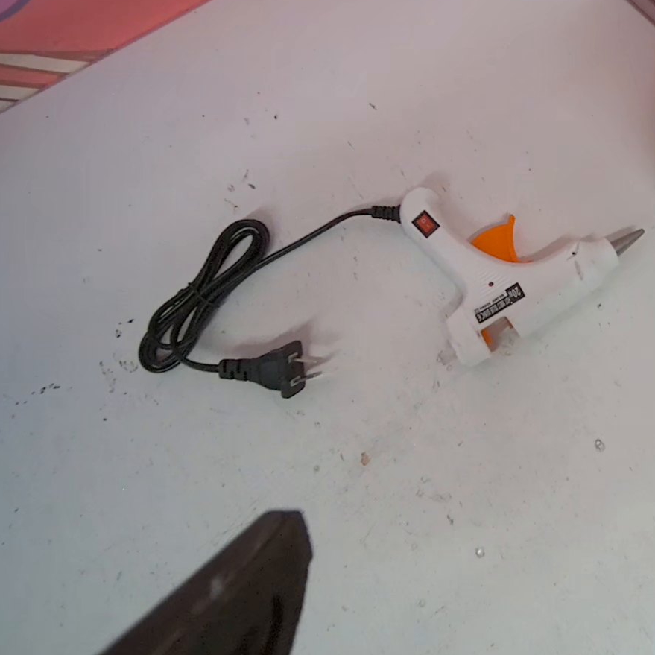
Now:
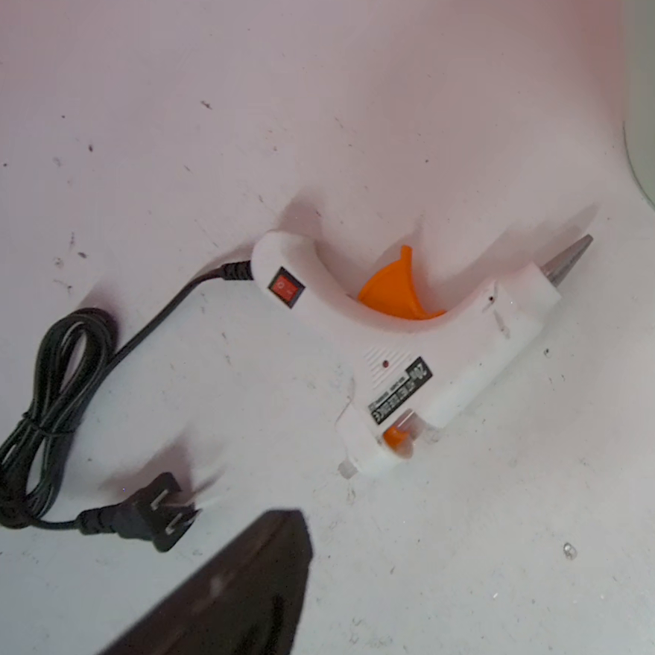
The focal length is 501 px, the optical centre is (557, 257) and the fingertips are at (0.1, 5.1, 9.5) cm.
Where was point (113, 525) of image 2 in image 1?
[248, 372]
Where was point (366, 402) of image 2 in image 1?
[472, 306]
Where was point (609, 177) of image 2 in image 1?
out of view
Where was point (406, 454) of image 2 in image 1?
[493, 351]
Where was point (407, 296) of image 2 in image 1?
[508, 247]
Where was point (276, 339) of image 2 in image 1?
[396, 267]
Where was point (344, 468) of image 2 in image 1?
[443, 355]
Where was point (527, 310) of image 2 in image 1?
[598, 265]
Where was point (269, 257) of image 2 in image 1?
[415, 202]
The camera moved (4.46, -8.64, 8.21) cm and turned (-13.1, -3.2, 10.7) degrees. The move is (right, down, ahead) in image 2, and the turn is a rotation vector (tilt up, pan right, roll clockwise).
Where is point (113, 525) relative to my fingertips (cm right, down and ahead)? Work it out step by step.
Match in image 1: (248, 372)
Lens distortion: small
With the camera's turn undone = (248, 372) rotated by (13.1, 3.2, -10.7) degrees = (310, 303)
Disparity in y = 303 - 525 = -222 px
Pixels from centre = 303 - 257 = 46 px
Depth = (focal length × move down - pixels from centre × move ahead) / disparity = (501 × (-8.64) - 46 × 8.21) / (-222) = (-4328.64 - 377.66) / (-222) = -4706.3 / (-222) = 21.2 cm
Right of the camera ≈ -18.8 cm
Down from the camera ≈ 10.6 cm
Offset = (right, down, depth) - fingertips = (-18.8, 10.6, 21.2) - (0.1, 5.1, 9.5) = (-18.9, 5.5, 11.7) cm
Between the fingers? no
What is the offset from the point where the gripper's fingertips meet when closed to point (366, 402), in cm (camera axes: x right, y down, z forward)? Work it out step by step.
Match in image 1: (472, 306)
Lens distortion: small
With the camera's turn undone = (472, 306) rotated by (13.1, 3.2, -10.7) degrees = (500, 204)
Disparity in y = 204 - 402 = -198 px
Pixels from centre = 204 - 257 = -53 px
Depth = (focal length × move down - pixels from centre × move ahead) / disparity = (501 × (-8.64) - (-53) × 8.21) / (-198) = (-4328.64 - (-435.13)) / (-198) = -3893.51 / (-198) = 19.7 cm
Right of the camera ≈ -7.5 cm
Down from the camera ≈ 5.3 cm
Offset = (right, down, depth) - fingertips = (-7.5, 5.3, 19.7) - (0.1, 5.1, 9.5) = (-7.6, 0.2, 10.2) cm
Between the fingers? no
